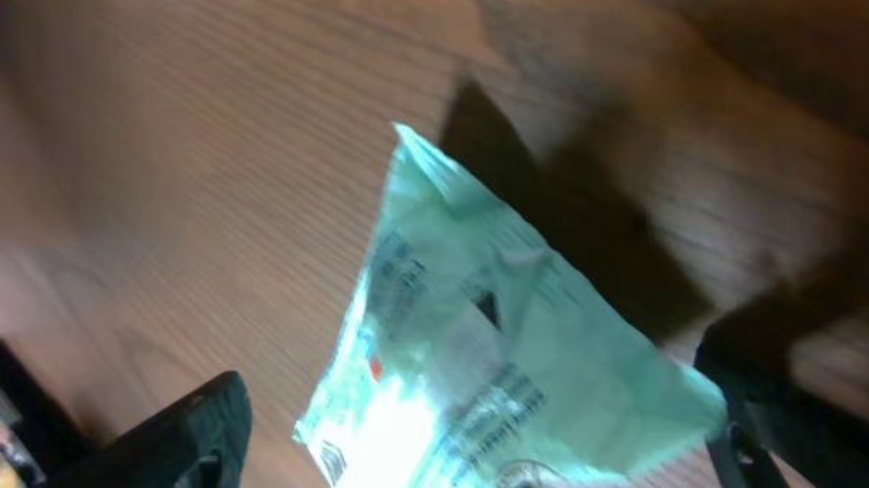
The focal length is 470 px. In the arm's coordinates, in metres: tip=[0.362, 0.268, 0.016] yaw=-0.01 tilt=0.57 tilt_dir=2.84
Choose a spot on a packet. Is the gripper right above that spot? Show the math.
Packet: at (497, 386)
Spot straight below the gripper: (455, 398)
Error right in the image ≈ 0.012 m
Error up in the image ≈ 0.009 m
Image right, in the arm's axes = (cos(yaw), sin(yaw)) = (cos(-0.01), sin(-0.01)) = (1.000, -0.010)
Image up, in the arm's axes = (-sin(yaw), cos(yaw)) = (0.010, 1.000)
Move = error right × image right + error up × image up = 0.012 × (1.000, -0.010) + 0.009 × (0.010, 1.000) = (0.012, 0.009) m
New position = tip + move = (0.362, 0.268) + (0.012, 0.009) = (0.374, 0.277) m
Length of the move = √(0.012² + 0.009²) = 0.015 m
Lined up (within 0.02 m)? 0.015 < 0.02, so yes
